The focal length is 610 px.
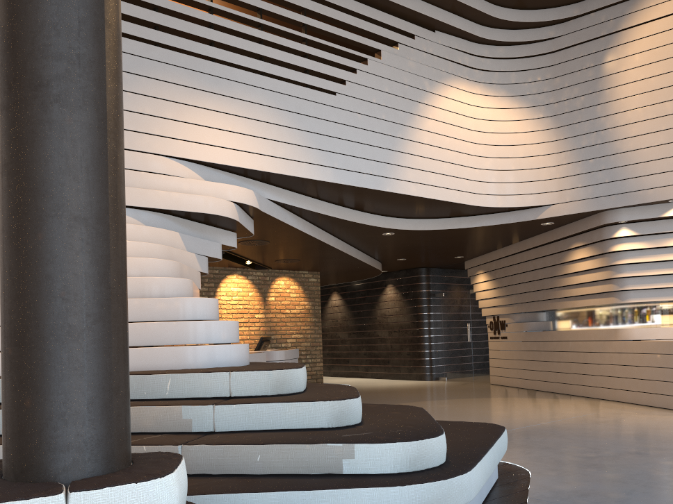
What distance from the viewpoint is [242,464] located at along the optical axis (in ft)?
10.3

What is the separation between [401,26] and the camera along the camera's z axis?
27.1 feet

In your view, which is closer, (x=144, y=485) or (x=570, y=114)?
(x=144, y=485)

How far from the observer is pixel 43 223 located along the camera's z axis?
70.3 inches

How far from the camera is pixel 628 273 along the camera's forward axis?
28.6 ft

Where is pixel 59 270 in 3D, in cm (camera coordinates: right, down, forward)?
(-81, 5, 177)

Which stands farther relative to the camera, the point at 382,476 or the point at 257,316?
the point at 257,316

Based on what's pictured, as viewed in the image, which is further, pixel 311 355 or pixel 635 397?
pixel 311 355

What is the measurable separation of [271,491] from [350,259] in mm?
8528

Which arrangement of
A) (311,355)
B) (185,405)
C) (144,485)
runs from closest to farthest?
(144,485) → (185,405) → (311,355)

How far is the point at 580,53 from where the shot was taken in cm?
889

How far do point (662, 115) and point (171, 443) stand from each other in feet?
24.8

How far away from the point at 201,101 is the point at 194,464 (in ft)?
13.3

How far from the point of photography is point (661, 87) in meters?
8.20

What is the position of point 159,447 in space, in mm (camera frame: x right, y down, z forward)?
(-962, 1060, 3219)

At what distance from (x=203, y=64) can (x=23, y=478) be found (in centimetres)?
527

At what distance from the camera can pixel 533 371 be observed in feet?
36.8

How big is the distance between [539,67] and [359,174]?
3.58 m

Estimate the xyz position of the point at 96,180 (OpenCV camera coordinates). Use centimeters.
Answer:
(-73, -22, 188)

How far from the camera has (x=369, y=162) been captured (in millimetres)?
7581

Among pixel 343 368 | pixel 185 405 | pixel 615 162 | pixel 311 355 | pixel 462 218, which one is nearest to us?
pixel 185 405

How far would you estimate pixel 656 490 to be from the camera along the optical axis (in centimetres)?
400

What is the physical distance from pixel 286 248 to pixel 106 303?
25.6 feet
